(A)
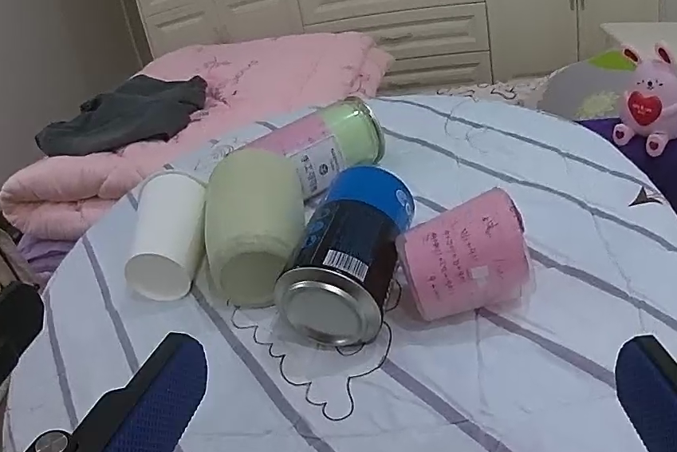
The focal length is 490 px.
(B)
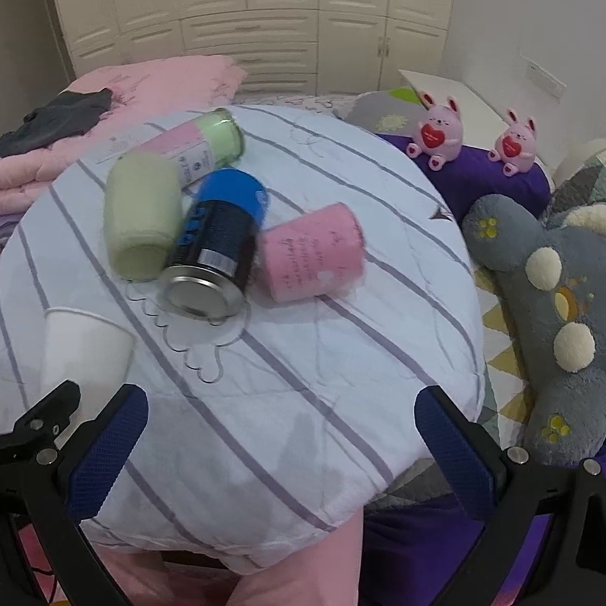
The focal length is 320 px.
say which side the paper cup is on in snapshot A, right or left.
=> right
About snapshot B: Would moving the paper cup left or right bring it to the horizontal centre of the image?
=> right
